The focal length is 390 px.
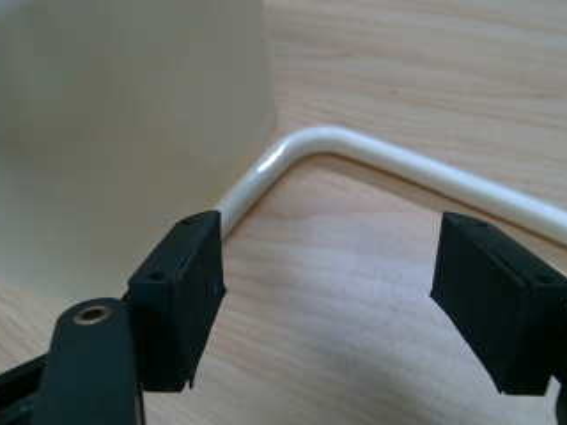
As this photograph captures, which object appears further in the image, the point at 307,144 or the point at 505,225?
the point at 307,144

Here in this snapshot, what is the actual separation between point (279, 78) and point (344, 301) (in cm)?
13.8

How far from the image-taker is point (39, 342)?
15.3 centimetres

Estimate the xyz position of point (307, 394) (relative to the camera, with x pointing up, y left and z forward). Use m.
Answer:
(-0.062, -0.008, 0.130)

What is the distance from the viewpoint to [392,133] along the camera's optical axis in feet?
0.622

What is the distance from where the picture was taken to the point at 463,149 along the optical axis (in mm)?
179

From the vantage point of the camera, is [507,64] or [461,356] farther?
[507,64]

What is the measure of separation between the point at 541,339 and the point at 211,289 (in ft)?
0.220

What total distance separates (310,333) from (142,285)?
3.39 inches

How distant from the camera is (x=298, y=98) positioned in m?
0.212

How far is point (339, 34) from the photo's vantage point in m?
0.241

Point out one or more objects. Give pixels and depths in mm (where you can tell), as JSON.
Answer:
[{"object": "handle", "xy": [452, 181], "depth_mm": 164}, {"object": "bucket wall", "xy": [98, 114]}]

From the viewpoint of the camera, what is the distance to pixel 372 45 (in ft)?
0.757

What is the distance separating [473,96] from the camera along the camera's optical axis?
0.197 meters

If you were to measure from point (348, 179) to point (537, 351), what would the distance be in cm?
12.0

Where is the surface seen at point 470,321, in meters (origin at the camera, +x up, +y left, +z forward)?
(-0.022, -0.038, 0.078)

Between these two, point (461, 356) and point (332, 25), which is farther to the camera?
point (332, 25)

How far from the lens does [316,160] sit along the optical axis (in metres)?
0.186
